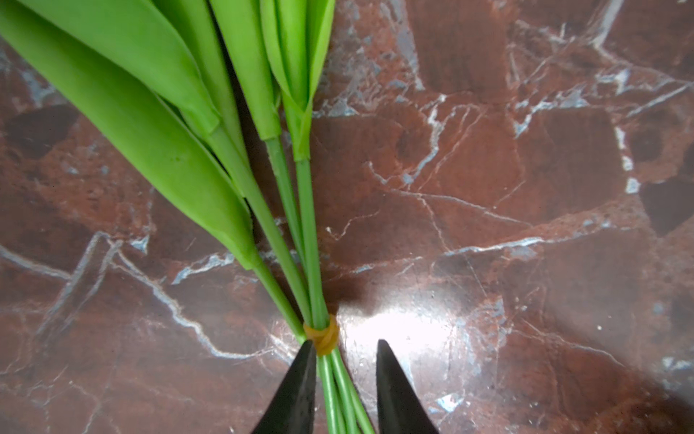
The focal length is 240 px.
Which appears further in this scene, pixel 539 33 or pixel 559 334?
pixel 559 334

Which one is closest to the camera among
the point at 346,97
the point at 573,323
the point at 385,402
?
the point at 385,402

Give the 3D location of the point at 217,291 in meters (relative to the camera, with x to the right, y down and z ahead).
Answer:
(-0.056, 0.031, 0.105)

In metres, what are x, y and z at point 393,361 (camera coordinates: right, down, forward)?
(0.015, 0.044, 0.080)

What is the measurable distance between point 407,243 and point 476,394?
83mm

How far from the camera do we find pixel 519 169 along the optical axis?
0.10 m

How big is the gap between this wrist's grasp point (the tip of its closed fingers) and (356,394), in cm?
3.6

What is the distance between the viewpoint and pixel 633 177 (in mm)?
100

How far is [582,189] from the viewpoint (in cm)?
10.1

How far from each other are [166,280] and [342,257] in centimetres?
7.6

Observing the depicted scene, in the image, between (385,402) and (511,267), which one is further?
(511,267)

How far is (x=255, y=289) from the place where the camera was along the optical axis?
0.345ft

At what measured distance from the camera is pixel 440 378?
0.12m

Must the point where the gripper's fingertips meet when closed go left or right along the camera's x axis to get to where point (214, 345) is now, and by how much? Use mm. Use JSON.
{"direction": "left", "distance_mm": 59}

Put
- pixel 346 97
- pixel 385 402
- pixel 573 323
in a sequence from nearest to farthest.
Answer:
pixel 385 402, pixel 346 97, pixel 573 323

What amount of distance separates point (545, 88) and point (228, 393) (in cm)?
18.3

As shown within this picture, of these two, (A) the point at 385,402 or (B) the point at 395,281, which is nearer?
(A) the point at 385,402

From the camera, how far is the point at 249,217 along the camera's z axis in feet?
0.31

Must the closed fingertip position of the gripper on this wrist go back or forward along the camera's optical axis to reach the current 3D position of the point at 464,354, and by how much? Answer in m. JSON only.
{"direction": "forward", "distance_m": 0.021}

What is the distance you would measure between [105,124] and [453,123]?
114mm

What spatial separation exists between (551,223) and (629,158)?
0.04 m

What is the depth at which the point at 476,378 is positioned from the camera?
0.12 meters

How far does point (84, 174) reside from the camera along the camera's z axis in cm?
9.4

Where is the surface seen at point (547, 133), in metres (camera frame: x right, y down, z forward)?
(0.080, -0.031, 0.096)

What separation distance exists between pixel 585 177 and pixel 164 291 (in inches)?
7.19

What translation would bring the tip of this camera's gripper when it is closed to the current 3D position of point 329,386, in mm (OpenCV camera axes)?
(-6, 21, 15)

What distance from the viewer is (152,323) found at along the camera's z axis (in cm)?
10.7
